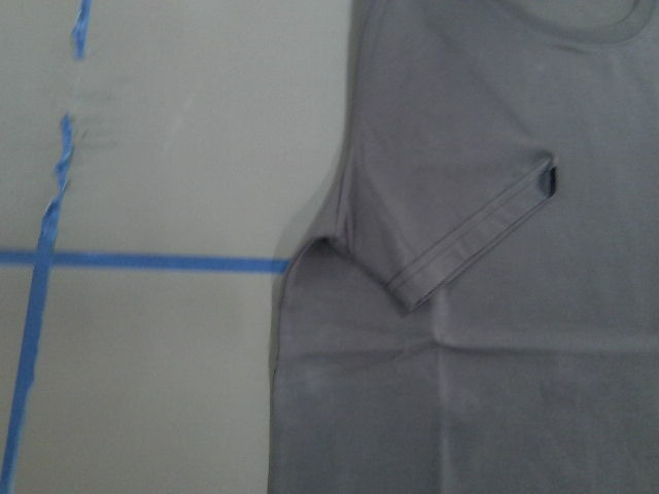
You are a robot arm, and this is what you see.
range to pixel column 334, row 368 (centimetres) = 30.0
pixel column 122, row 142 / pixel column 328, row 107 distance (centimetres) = 14.4
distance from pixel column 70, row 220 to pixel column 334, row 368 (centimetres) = 18.9
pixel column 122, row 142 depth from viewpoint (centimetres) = 31.7
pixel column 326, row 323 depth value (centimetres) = 30.7
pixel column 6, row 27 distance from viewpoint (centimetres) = 32.5
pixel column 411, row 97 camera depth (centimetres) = 36.2
